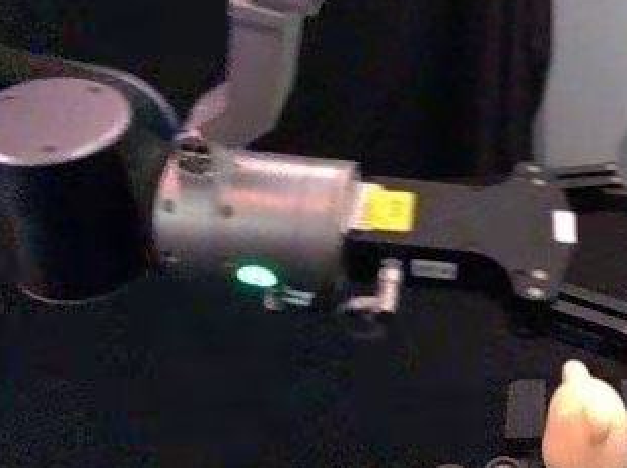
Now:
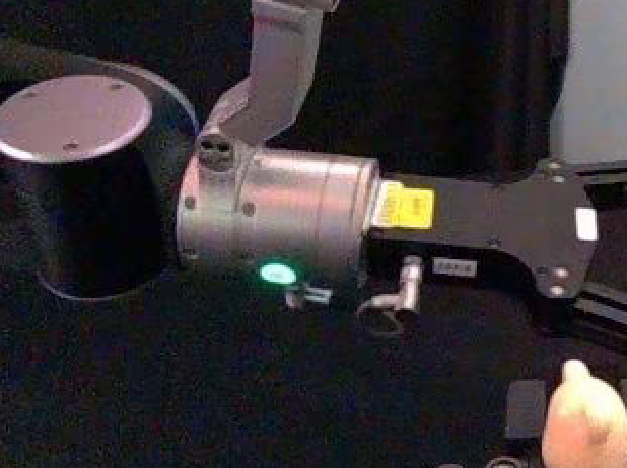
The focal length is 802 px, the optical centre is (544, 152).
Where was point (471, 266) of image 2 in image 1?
[450, 268]
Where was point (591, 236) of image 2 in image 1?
[569, 238]
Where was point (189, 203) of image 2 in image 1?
[167, 206]
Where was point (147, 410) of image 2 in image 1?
[125, 412]
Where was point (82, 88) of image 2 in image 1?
[59, 90]
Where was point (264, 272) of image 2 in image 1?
[243, 274]
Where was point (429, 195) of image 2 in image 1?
[408, 198]
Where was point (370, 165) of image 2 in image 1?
[350, 167]
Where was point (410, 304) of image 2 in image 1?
[390, 306]
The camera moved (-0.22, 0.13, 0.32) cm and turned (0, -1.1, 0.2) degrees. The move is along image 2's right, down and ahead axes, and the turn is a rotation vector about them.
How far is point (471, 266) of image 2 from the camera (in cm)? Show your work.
Match in image 1: (450, 268)
Lens distortion: small
Without the rotation = (450, 268) rotated by (0, 1.1, -0.2) degrees = (466, 268)
Shift in x = 466 - 471 = -5 px, too small to triangulate
Depth by eye: about 33.7 cm
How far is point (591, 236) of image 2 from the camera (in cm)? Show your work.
Match in image 1: (569, 238)
Lens distortion: small
Without the rotation = (569, 238) rotated by (0, 1.1, -0.2) degrees = (585, 238)
Shift in x = 585 - 591 = -6 px, too small to triangulate
Depth by eye: about 34.5 cm
